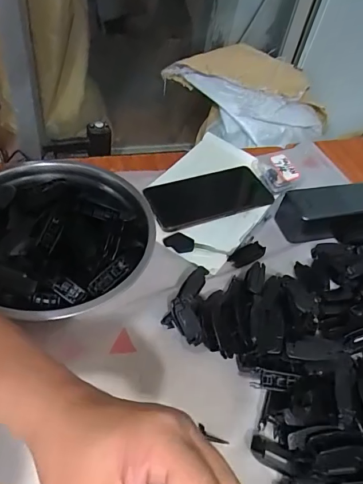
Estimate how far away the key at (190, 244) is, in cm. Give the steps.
Edges: (174, 233), (227, 255)
True size parallel to the image plane ≈ 6.9 cm
Size in the image = √((227 − 174)² + (255 − 233)²) = 57 px
Focal length ≈ 390 px
Depth = focal length × true size / size in the image = 390 × 6.9 / 57 = 47.2 cm
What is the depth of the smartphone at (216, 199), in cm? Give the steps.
Edges: (153, 213), (264, 185)
True size parallel to the image plane ≈ 15.4 cm
Size in the image = √((264 − 153)² + (213 − 185)²) = 114 px
Depth = focal length × true size / size in the image = 390 × 15.4 / 114 = 52.7 cm
